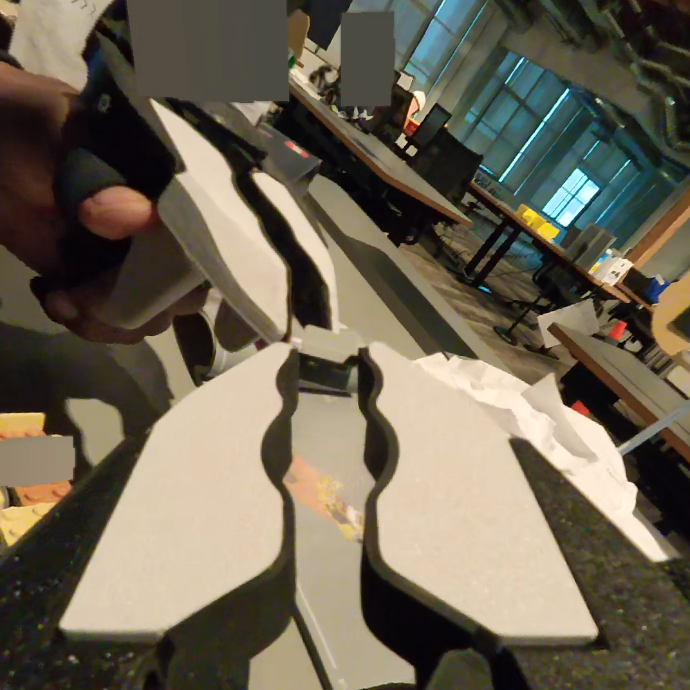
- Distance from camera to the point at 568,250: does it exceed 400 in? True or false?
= false
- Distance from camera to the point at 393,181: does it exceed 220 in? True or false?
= false
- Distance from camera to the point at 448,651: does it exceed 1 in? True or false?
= true
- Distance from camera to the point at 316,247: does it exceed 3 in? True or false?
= true
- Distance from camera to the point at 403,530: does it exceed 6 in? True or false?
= false
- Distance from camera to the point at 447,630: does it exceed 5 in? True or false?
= false
